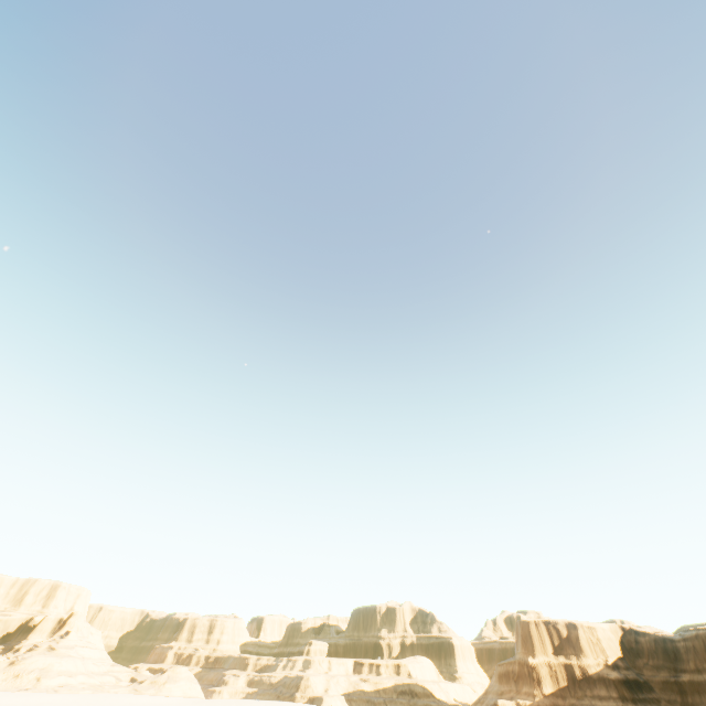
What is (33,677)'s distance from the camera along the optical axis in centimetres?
6744

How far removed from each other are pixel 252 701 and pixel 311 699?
11585 millimetres

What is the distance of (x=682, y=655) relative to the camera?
61.2 m

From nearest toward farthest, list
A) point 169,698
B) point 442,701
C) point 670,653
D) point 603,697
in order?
point 603,697 → point 670,653 → point 169,698 → point 442,701

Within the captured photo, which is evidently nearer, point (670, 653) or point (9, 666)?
point (670, 653)

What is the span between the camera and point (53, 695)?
59.5m

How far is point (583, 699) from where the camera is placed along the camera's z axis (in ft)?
195

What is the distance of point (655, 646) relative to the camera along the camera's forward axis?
64500 millimetres

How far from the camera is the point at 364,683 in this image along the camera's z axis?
7581 centimetres

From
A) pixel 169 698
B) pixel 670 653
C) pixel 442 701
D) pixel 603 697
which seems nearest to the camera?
pixel 603 697

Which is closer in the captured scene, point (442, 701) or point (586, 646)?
point (586, 646)

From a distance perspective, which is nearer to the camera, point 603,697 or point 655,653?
point 603,697

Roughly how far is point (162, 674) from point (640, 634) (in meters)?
98.1

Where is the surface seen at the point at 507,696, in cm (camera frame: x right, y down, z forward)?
(2761, 6120, 6288)

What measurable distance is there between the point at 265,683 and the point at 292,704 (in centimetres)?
1729

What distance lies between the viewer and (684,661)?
60656mm

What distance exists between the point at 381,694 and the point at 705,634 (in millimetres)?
60772

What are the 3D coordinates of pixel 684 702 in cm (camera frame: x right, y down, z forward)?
(5403, 5690, 5753)

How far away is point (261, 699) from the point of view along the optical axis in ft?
245

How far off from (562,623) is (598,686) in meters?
9.59

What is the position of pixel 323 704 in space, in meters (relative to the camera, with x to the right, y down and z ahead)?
(-5.61, 67.37, 67.69)

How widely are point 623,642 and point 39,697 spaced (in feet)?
335

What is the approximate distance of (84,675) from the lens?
73.6m
